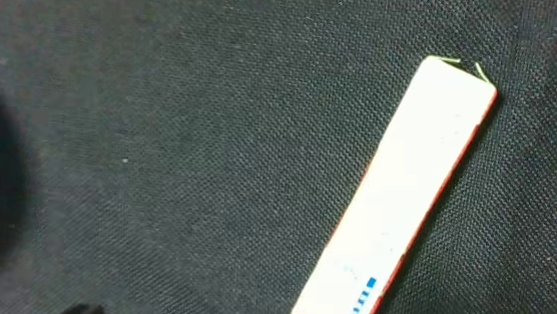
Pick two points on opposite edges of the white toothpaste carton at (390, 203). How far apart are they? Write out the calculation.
Physical size ≈ 2.8 cm
Edges: (360, 186), (422, 221)
Size in pixels = √((422 − 360)² + (221 − 186)²) = 71 px
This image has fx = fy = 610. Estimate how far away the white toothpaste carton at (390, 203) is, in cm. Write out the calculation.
Distance = focal length × physical size ÷ size in pixels = 610 × 2.8 ÷ 71 = 24.1 cm
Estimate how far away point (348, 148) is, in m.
0.254
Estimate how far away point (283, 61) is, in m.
0.251
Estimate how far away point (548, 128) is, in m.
0.241
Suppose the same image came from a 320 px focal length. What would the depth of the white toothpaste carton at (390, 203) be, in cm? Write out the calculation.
Distance = focal length × physical size ÷ size in pixels = 320 × 2.8 ÷ 71 = 12.6 cm
